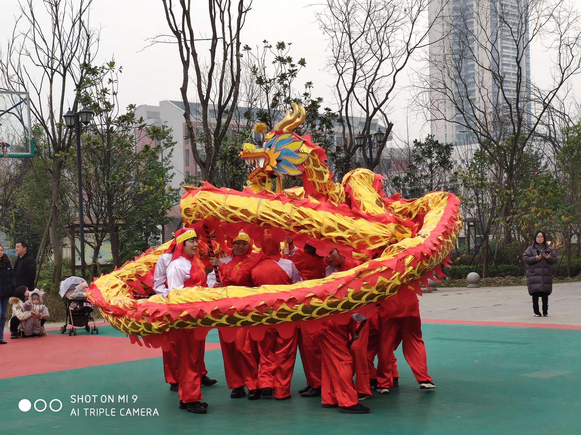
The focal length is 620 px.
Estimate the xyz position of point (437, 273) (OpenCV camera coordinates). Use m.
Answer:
(1.20, 0.46, 5.05)

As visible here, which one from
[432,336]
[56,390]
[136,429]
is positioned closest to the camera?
[136,429]

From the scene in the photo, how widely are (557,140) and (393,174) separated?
632 centimetres

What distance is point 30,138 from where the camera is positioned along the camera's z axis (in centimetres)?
1319

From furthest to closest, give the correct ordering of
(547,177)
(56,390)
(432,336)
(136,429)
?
(547,177) → (432,336) → (56,390) → (136,429)

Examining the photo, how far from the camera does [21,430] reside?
4.50 meters

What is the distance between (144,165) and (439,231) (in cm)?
1633

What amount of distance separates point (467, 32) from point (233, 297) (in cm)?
1725

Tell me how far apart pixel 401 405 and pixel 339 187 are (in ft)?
6.68

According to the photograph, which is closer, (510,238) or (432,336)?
(432,336)

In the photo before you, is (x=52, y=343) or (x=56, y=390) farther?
(x=52, y=343)

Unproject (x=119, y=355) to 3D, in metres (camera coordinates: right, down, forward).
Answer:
(-2.24, 1.82, 8.10)

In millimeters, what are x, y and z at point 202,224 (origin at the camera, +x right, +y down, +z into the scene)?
(-754, 57, 5316)

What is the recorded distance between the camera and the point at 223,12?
12.2 metres

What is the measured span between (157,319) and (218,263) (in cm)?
132

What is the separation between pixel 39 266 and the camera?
600 inches

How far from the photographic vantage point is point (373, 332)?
5.75 metres

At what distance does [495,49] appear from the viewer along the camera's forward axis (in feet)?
66.1

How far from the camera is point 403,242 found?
4.74 m

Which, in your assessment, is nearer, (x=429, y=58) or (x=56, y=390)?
(x=56, y=390)

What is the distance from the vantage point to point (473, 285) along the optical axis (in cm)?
1781

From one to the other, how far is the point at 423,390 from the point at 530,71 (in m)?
26.6

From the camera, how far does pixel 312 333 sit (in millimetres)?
4812
